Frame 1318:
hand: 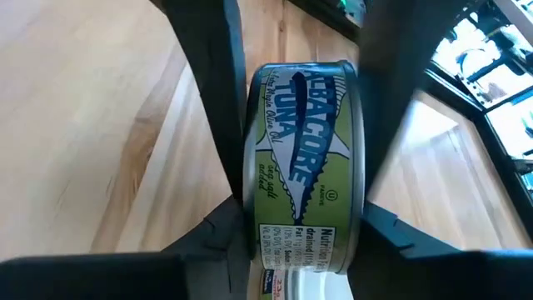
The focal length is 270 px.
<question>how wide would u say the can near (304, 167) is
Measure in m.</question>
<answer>about 0.034 m</answer>
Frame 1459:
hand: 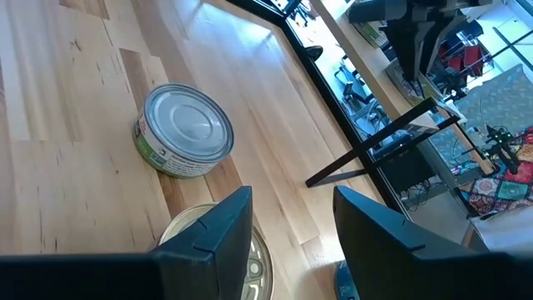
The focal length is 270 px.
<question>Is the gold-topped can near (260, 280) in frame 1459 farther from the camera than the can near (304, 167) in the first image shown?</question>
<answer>yes</answer>
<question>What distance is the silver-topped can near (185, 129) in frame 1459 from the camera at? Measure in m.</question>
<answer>about 0.232 m</answer>
